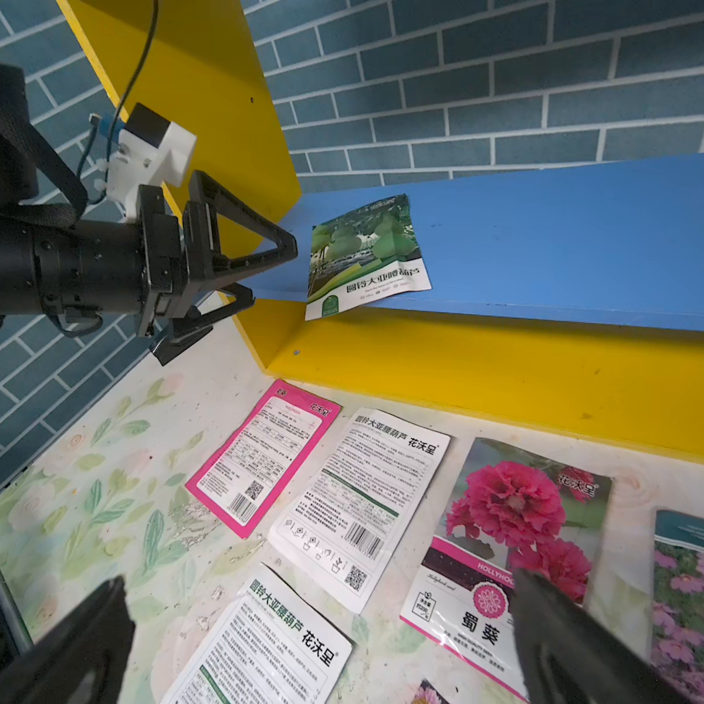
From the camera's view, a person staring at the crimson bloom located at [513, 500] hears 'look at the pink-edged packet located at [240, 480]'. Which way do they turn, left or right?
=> Left
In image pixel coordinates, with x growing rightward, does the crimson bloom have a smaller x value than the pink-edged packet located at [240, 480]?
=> No
